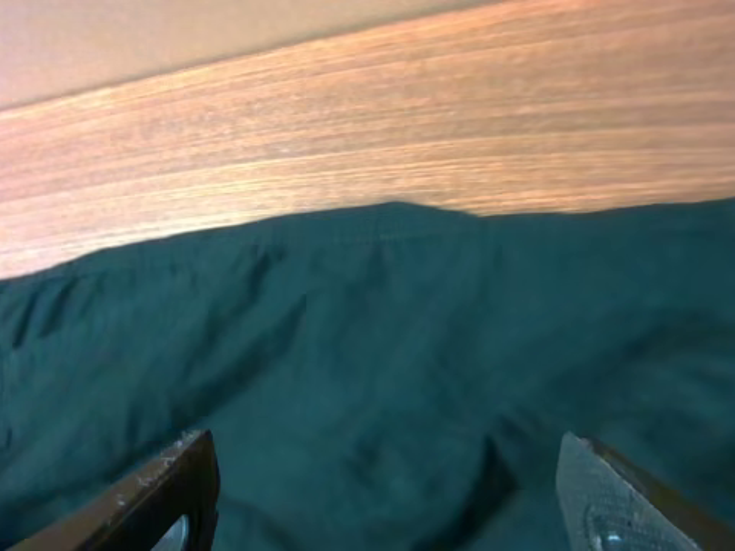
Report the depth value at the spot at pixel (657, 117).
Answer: 0.247 metres
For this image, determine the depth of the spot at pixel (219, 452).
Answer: 0.269 metres
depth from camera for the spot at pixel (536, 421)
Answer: 0.219 metres
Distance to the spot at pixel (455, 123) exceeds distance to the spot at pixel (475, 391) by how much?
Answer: 0.056 metres
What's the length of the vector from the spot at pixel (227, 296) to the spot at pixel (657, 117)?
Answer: 0.258 metres
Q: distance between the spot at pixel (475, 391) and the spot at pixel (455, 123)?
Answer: 0.155 metres
